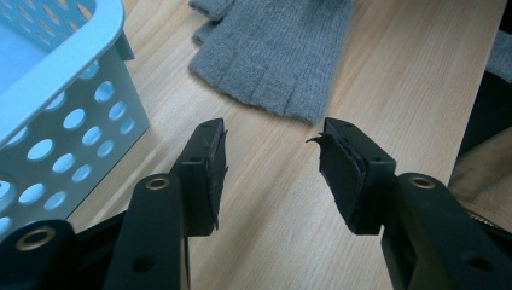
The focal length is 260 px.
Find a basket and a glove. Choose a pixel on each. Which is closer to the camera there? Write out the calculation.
Basket: pixel (67, 103), depth ≈ 9.0 cm
Glove: pixel (284, 54), depth ≈ 18.1 cm
Compare the depths: 9.0 < 18.1
Answer: basket
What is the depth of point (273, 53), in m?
0.181
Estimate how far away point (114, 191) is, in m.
0.140
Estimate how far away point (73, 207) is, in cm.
13.2
